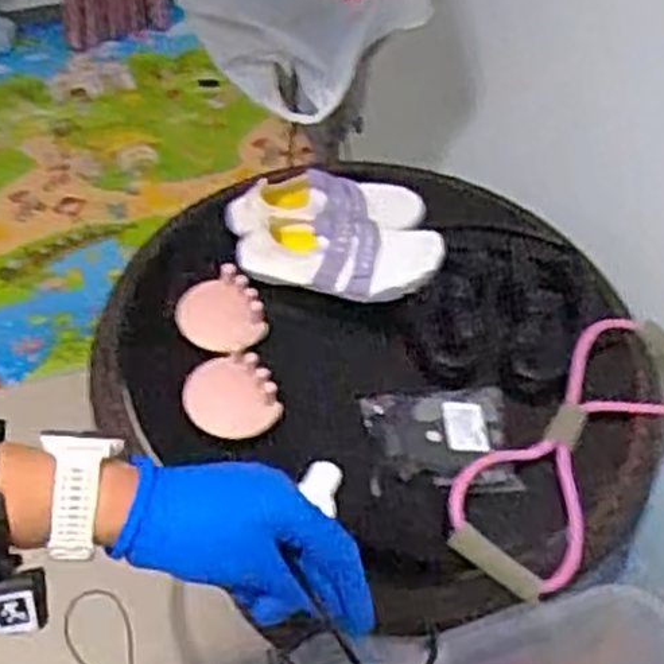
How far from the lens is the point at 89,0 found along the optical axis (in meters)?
2.32

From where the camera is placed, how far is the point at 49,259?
1769 millimetres

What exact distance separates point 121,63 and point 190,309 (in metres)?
1.18

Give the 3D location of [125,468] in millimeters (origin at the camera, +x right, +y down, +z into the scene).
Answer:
(-104, 69, 477)

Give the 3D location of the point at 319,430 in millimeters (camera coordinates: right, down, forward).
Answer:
(-13, 100, 974)

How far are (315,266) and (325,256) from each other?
15 millimetres

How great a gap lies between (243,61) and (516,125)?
451mm

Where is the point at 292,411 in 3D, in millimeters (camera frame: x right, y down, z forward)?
(-41, 82, 982)

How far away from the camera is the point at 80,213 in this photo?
1.85m

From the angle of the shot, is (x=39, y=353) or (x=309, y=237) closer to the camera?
(x=309, y=237)

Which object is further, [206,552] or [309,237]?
[309,237]

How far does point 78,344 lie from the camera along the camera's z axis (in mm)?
1643

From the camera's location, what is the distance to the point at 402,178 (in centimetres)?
119.8

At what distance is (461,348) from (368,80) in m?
0.40

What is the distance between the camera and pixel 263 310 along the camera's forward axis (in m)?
1.03

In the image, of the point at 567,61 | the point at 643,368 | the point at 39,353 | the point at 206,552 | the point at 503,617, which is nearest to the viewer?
the point at 206,552

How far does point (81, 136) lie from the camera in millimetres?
1971

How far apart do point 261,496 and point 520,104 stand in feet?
3.26

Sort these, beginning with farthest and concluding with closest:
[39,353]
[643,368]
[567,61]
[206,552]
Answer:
[39,353], [567,61], [643,368], [206,552]

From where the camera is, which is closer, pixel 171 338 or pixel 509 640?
pixel 509 640

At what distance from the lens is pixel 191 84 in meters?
2.08

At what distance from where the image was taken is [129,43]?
2262 mm

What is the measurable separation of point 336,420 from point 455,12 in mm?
527
